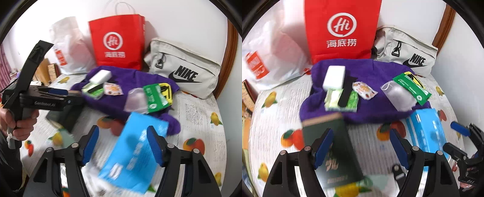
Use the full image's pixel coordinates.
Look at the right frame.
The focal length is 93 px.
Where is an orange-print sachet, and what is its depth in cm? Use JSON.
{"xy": [363, 90], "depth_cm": 24.2}
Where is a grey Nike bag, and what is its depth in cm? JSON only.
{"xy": [406, 53], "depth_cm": 28.9}
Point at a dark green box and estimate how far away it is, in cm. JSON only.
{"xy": [332, 149], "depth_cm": 12.2}
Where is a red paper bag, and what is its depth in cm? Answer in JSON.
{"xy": [340, 30], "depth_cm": 20.7}
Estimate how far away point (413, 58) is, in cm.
30.1
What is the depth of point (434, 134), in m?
0.161
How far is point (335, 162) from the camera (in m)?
0.113
